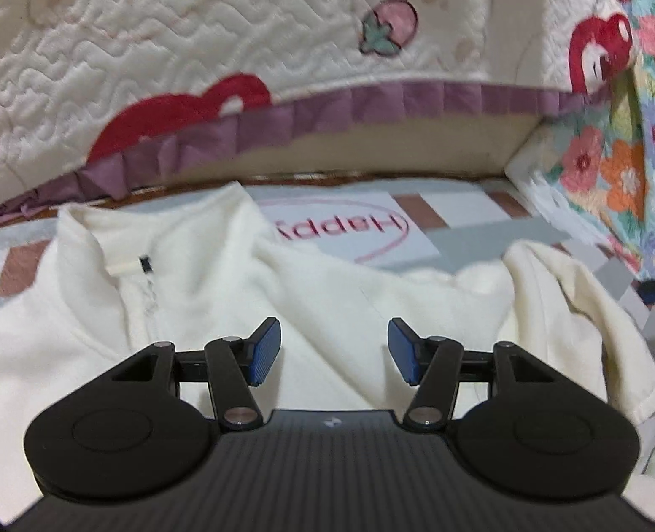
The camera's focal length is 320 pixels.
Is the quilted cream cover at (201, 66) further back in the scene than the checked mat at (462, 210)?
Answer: No.
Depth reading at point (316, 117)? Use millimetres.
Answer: 299 mm.
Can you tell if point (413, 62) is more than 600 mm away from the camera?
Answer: No.
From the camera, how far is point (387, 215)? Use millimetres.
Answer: 331 mm.
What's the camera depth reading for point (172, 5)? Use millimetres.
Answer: 170 mm.
